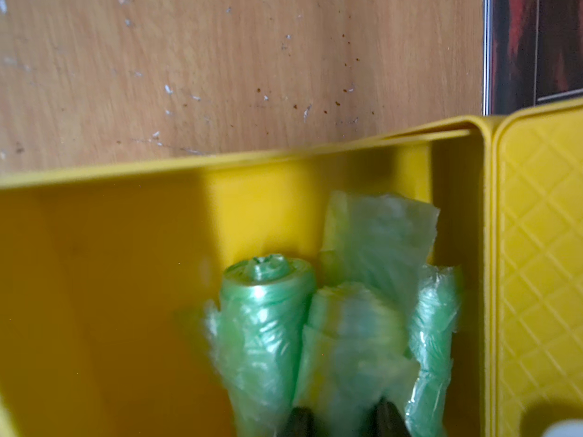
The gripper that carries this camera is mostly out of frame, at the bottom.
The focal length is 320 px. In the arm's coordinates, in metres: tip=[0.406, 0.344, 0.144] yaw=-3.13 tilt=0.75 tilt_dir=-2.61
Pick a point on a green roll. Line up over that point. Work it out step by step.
Green roll: at (346, 334)
Going straight down, the gripper lands at: (336, 422)
Gap right in the picture ≈ 0.001 m
Gap up in the picture ≈ 0.026 m
Picture right, in the arm's axes = (cos(yaw), sin(yaw)) = (cos(-3.13), sin(-3.13)) = (-1.000, -0.012)
Picture up, in the arm's axes = (-sin(yaw), cos(yaw)) = (0.012, -1.000)
Move = gap right · picture right + gap up · picture up = 0.001 · (-1.000, -0.012) + 0.026 · (0.012, -1.000) = (-0.001, -0.026) m
Target = tip + move = (0.406, 0.344) + (-0.001, -0.026) = (0.405, 0.318) m
Distance to move = √((-0.001)² + (-0.026)²) = 0.026 m
Already lined up (within 0.02 m)? 0.026 ≥ 0.02, so no
